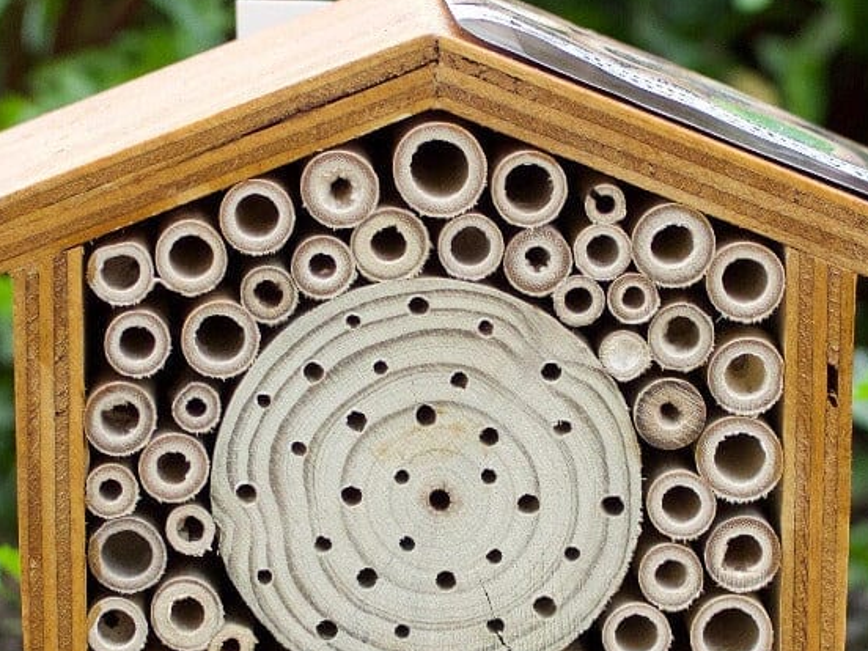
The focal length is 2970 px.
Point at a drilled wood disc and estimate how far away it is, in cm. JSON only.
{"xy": [425, 486], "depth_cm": 50.1}
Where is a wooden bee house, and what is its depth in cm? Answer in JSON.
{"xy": [433, 433], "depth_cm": 50.1}
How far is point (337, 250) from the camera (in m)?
0.494
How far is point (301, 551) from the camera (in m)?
0.500
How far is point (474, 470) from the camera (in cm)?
50.2
